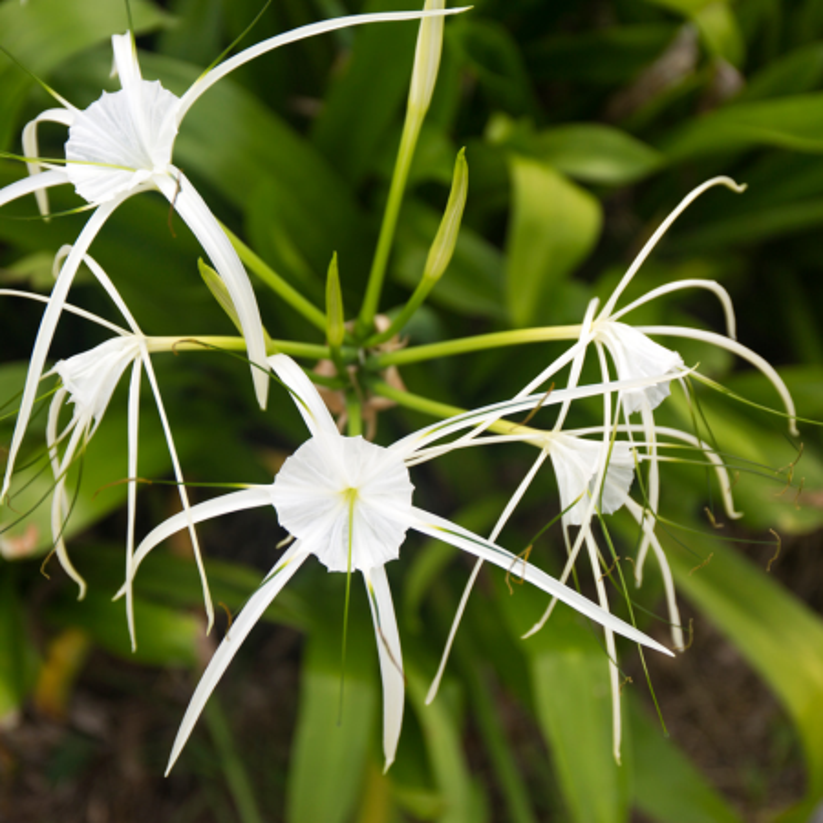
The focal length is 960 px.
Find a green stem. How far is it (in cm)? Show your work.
Pixel: (390, 222)
Endpoints: (363, 335), (414, 110)
Apparent size = sqrt((414 - 363)^2 + (335 - 110)^2) = 231 px
Actual size ≈ 7.4 cm
Distance = focal length * actual size / apparent size = 960 * 7.4 / 231 = 30.8 cm
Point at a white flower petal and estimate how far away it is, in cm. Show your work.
Pixel: (527, 573)
Endpoints: (414, 513), (672, 655)
Apparent size = sqrt((672 - 414)^2 + (655 - 513)^2) = 294 px
Actual size ≈ 8.3 cm
Distance = focal length * actual size / apparent size = 960 * 8.3 / 294 = 27.1 cm
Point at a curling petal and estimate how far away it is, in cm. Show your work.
Pixel: (236, 641)
Endpoints: (167, 774), (299, 542)
Apparent size = sqrt((299 - 167)^2 + (774 - 542)^2) = 267 px
Actual size ≈ 7.4 cm
Distance = focal length * actual size / apparent size = 960 * 7.4 / 267 = 26.6 cm
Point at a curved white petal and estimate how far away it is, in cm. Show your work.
Pixel: (518, 406)
Endpoints: (390, 447), (690, 370)
Apparent size = sqrt((690 - 390)^2 + (447 - 370)^2) = 310 px
Actual size ≈ 8.7 cm
Distance = focal length * actual size / apparent size = 960 * 8.7 / 310 = 26.9 cm
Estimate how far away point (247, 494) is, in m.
0.27
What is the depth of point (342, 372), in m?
0.32
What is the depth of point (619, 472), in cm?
29.2
